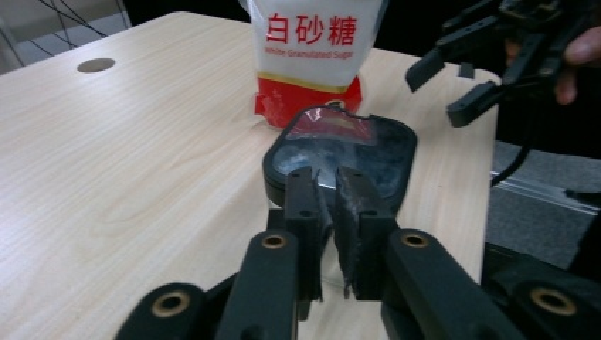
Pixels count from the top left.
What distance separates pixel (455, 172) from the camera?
279 mm
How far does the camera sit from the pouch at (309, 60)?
256 mm
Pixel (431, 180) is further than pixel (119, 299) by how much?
76 mm
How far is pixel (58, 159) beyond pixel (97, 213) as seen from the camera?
47 mm
